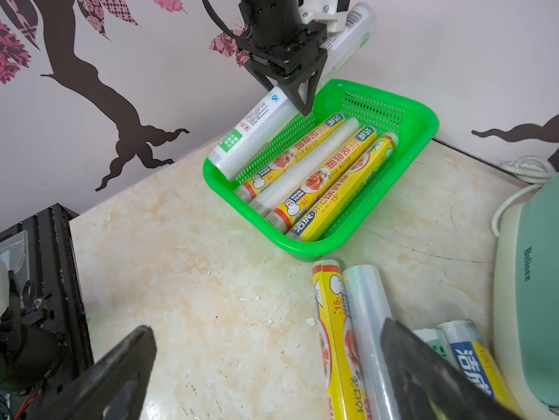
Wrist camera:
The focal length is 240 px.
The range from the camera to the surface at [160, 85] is fifty centimetres.
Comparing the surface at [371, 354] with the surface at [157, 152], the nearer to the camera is the surface at [371, 354].
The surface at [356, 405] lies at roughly twenty-four centimetres from the camera.
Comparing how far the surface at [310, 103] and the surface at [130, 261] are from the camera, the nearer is the surface at [310, 103].
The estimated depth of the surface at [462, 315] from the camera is thirty-two centimetres.
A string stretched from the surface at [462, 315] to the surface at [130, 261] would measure fifty centimetres.
